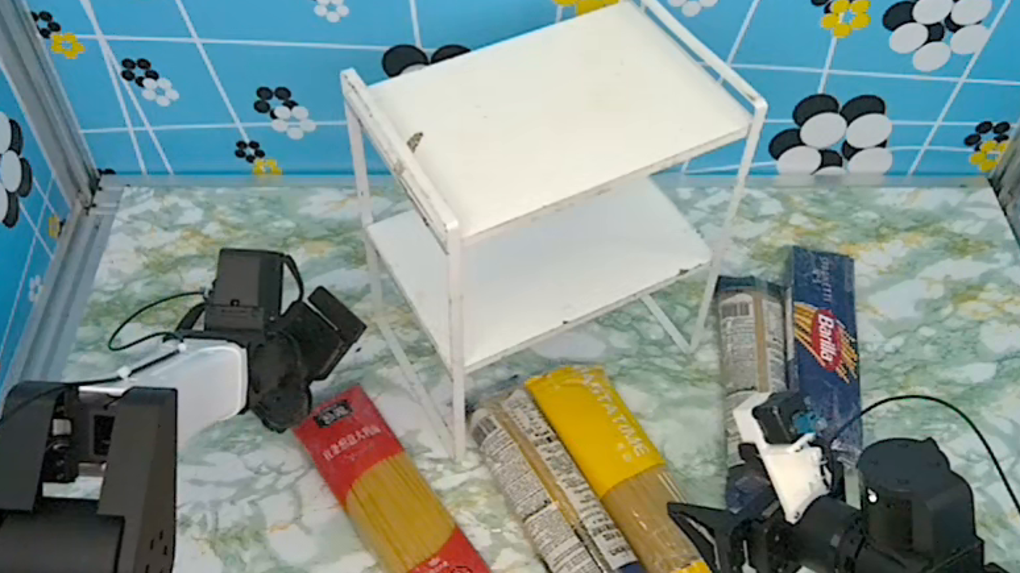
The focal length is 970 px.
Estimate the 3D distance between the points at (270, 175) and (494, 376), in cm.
44.2
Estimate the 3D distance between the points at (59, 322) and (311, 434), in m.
0.36
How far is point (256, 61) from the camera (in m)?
1.14
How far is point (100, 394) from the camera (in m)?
0.56
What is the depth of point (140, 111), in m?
1.19
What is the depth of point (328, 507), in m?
0.95
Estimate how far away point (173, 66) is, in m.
1.14
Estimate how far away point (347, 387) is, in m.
1.02
